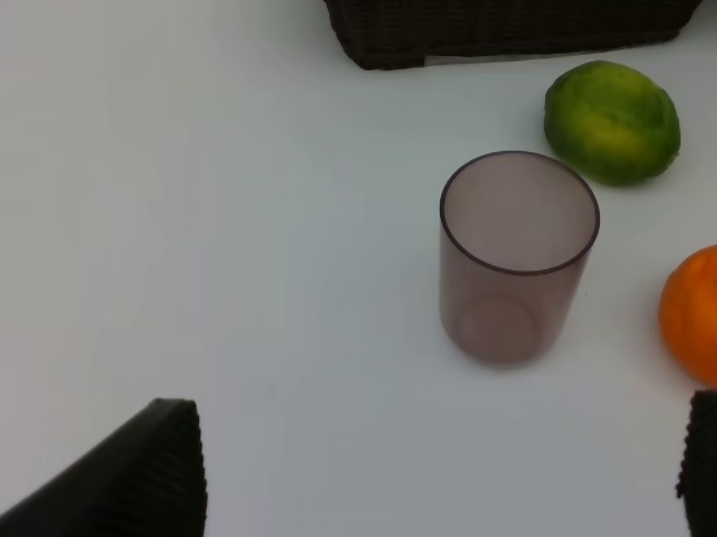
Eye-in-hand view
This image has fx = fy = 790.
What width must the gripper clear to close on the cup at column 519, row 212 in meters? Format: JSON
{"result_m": 0.063}

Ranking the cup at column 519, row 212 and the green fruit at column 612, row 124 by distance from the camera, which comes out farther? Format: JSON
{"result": "green fruit"}

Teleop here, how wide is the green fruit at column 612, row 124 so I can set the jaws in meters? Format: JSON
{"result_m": 0.073}

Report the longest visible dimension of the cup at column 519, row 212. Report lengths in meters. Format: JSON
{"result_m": 0.101}

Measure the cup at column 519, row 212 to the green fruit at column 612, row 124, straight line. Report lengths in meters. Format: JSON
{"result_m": 0.107}

